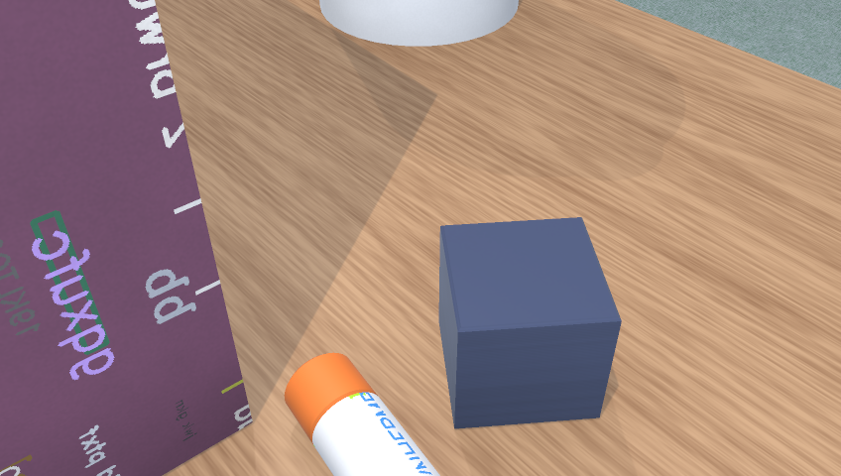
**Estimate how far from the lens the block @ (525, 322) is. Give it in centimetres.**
16 cm.

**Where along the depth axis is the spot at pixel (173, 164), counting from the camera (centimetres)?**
13 cm.

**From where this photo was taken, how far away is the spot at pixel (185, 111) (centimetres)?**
29 cm.

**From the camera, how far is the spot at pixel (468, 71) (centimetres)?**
31 cm.

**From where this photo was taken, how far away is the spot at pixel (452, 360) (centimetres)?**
17 cm.

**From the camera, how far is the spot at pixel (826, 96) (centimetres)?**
29 cm.

